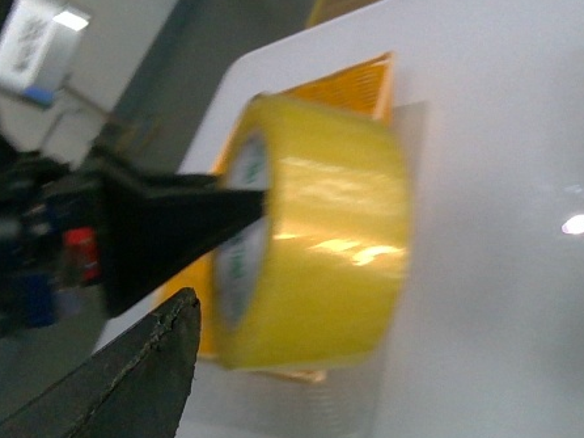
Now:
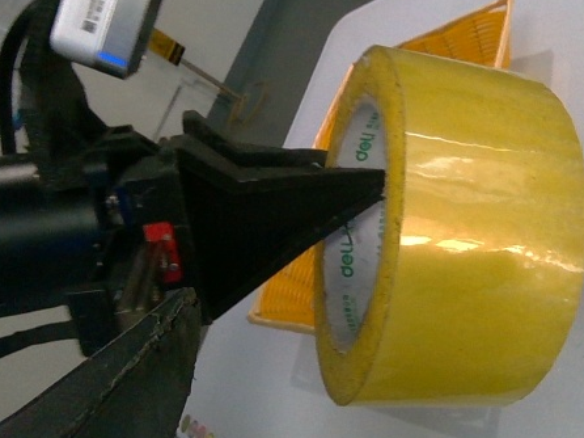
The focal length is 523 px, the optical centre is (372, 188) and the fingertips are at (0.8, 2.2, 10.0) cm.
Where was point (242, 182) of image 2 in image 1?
[150, 198]
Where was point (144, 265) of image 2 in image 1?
[68, 264]
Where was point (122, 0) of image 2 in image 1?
[50, 49]
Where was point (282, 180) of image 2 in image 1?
[183, 197]
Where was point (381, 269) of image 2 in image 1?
[261, 268]
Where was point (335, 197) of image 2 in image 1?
[228, 211]
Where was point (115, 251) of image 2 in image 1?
[41, 252]
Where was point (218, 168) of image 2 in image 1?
[130, 186]
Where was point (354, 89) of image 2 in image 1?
[244, 126]
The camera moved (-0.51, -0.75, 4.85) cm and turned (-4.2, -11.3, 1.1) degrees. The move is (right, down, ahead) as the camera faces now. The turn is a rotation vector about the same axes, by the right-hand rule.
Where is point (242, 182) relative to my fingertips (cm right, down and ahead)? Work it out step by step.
Same point in image 1: (150, 198)
Lens distortion: small, but the shift is too small to rely on once the turn is undone
Estimated depth ≈ 16.1 cm
Right of the camera = (x - centre x) × depth / focal length = (242 - 372) × 16.1 / 523 = -4.0 cm
Down from the camera = (y - centre y) × depth / focal length = (182 - 188) × 16.1 / 523 = -0.2 cm
Offset = (right, down, depth) - fingertips = (-4.0, -0.2, 16.1) - (0.8, 2.2, 10.0) = (-4.8, -2.4, 6.1) cm
Is that point where the fingertips would close? no
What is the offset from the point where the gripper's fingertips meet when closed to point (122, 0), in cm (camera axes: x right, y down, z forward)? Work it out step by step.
Same point in image 1: (50, 49)
Lens distortion: small
Corrected for the turn = (50, 49) rotated by (4.2, 11.3, -1.1) degrees = (171, 27)
Shift in x = 171 - 122 = 49 px
Pixels from centre = 171 - 372 = -201 px
Depth = (focal length × move right - pixels from centre × move ahead) / shift = (523 × (-0.51) - (-201) × 4.85) / 49 = (-266.73 - (-974.85)) / 49 = 708.12 / 49 = 14.5 cm
Right of the camera = (x - centre x) × depth / focal length = (122 - 372) × 14.5 / 523 = -6.9 cm
Down from the camera = (y - centre y) × depth / focal length = (0 - 188) × 14.5 / 523 = -5.2 cm
Offset = (right, down, depth) - fingertips = (-6.9, -5.2, 14.5) - (0.8, 2.2, 10.0) = (-7.7, -7.4, 4.5) cm
Is that point where the fingertips would close? no
